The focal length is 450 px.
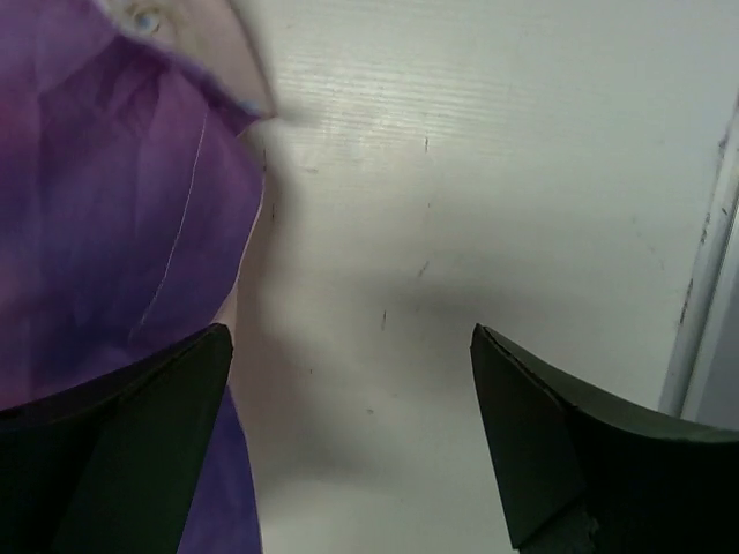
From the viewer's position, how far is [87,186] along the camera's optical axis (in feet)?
0.652

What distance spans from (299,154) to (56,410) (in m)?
0.244

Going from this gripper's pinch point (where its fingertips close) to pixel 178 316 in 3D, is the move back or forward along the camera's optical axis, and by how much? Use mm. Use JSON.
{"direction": "forward", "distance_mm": 85}

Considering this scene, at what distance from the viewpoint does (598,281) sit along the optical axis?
0.288 meters

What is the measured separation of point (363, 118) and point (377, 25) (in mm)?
54

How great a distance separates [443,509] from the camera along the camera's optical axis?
13.46 inches

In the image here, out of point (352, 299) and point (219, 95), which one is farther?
point (352, 299)

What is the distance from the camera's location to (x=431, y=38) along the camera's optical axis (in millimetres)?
269

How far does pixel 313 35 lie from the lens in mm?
278

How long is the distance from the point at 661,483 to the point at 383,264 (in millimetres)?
254

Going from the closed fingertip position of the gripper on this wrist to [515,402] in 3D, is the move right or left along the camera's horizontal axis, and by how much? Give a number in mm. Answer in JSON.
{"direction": "right", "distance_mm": 41}

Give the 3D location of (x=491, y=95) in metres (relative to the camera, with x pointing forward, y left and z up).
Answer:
(0.272, -0.073, 0.114)

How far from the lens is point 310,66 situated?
28.2 centimetres

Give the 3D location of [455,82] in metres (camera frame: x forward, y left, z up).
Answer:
(0.273, -0.052, 0.122)

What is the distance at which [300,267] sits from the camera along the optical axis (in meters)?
0.313

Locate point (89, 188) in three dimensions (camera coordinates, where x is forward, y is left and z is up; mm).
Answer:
(199, 125, 42)

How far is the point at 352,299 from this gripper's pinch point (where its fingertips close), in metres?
0.164

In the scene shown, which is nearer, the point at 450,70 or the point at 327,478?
the point at 450,70

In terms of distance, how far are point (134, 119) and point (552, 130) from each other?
0.230 metres

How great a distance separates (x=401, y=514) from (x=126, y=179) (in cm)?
29.9

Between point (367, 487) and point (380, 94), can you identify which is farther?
point (367, 487)

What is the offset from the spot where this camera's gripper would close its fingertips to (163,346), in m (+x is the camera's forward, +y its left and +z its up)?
(0.084, 0.101, -0.016)

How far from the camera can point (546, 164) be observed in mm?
277

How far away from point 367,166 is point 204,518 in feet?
0.730

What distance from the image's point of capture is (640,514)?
6.1 centimetres
